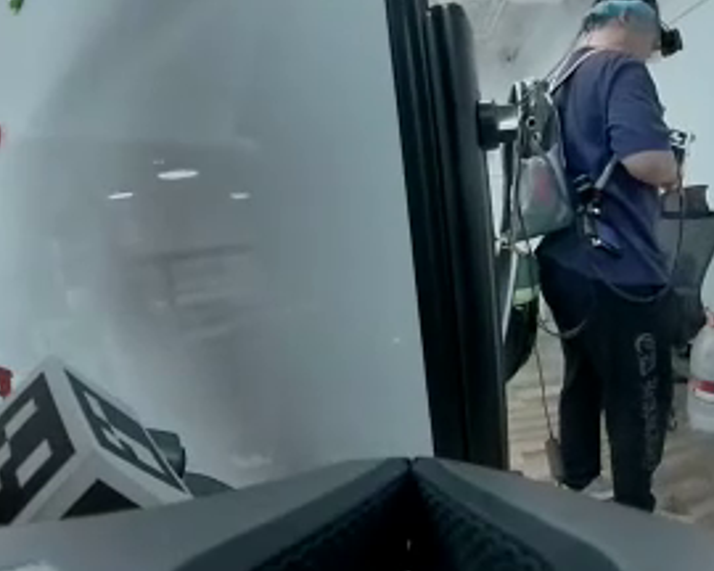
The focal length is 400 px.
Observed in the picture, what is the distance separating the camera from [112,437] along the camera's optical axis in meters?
0.16

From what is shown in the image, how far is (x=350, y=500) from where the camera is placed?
8.3 cm

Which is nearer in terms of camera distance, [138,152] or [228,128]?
[228,128]

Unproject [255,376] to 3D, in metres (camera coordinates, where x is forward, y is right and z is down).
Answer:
(0.272, -0.070, 0.063)

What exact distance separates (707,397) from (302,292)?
1.92m

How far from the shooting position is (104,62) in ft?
0.95

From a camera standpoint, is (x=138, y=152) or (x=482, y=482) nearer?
(x=482, y=482)

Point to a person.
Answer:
(606, 244)

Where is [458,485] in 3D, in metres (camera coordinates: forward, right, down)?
(0.087, 0.023, 0.047)

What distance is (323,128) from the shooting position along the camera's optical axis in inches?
8.47

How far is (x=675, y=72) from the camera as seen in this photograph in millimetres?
1741

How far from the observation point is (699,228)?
1.39 m

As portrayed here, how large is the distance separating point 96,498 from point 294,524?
0.339 ft

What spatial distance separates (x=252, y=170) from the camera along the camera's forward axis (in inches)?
9.48

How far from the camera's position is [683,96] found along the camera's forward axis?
171.8 centimetres

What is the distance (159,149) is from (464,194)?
0.23 metres

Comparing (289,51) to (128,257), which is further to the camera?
(128,257)

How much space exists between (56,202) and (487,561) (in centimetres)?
44.6
